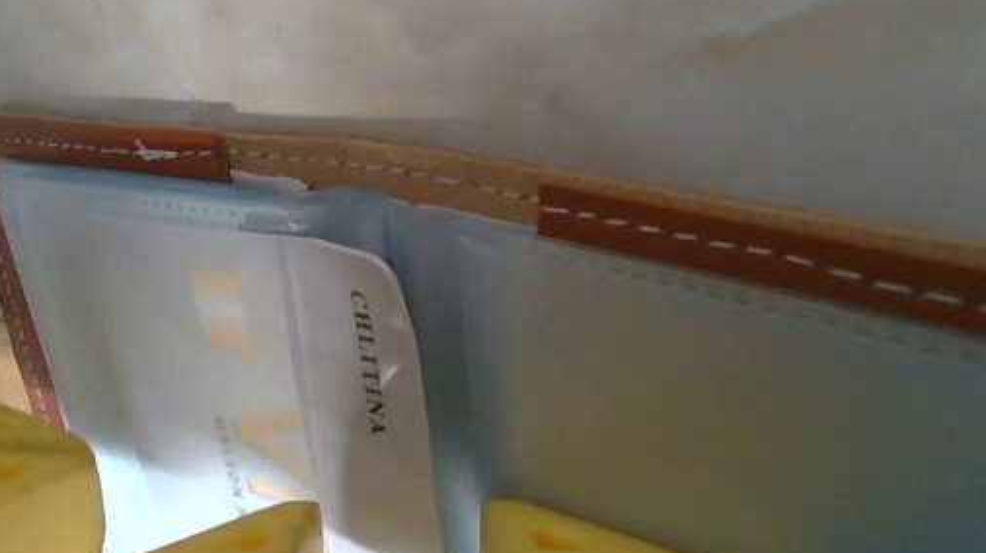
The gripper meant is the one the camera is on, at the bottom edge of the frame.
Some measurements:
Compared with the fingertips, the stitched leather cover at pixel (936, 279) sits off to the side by 1.7 inches right.
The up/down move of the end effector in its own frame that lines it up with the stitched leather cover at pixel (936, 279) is 1.7 inches up.
